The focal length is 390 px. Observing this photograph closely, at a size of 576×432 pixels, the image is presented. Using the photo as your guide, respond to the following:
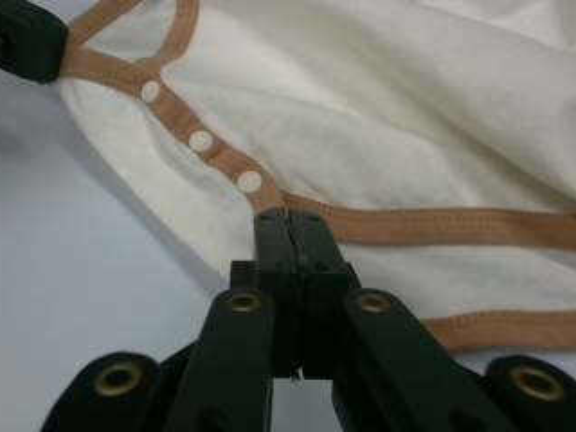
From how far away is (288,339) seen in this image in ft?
0.26

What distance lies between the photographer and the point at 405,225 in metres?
0.13

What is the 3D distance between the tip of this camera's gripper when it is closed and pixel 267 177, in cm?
3.1

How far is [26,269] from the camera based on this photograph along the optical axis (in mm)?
146

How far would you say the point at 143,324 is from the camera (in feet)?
0.44

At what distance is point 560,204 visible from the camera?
129 mm

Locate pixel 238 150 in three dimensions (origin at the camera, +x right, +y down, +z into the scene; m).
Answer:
(-0.019, -0.025, 0.149)

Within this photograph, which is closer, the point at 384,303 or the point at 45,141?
the point at 384,303

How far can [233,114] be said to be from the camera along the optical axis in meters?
0.16

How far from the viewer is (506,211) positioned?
129mm

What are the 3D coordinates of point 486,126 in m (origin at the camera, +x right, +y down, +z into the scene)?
(0.070, -0.032, 0.144)

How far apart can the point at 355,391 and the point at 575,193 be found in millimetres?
97

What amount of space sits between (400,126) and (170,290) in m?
0.11

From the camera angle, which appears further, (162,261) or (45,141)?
(45,141)

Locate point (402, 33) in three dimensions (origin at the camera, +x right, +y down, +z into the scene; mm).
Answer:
(45, -72, 158)

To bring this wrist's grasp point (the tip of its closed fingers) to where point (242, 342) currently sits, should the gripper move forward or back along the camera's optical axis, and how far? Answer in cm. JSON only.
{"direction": "back", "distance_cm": 5.4}

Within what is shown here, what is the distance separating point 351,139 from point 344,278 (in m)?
0.08

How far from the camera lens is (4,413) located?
0.12 meters

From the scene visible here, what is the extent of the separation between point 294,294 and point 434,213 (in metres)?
0.07

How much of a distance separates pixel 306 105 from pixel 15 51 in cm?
13.1

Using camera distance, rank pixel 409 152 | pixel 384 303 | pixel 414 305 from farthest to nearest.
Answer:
pixel 409 152 → pixel 414 305 → pixel 384 303

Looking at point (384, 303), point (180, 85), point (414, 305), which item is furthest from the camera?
point (180, 85)

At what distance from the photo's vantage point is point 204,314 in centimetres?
13.2

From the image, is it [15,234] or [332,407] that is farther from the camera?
[15,234]

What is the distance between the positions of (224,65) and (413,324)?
15.7cm

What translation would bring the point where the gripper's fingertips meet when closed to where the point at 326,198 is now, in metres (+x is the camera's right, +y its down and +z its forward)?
(0.015, -0.013, 0.031)

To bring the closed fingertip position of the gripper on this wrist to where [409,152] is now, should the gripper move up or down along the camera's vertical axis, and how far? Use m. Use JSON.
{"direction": "up", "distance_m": 0.029}
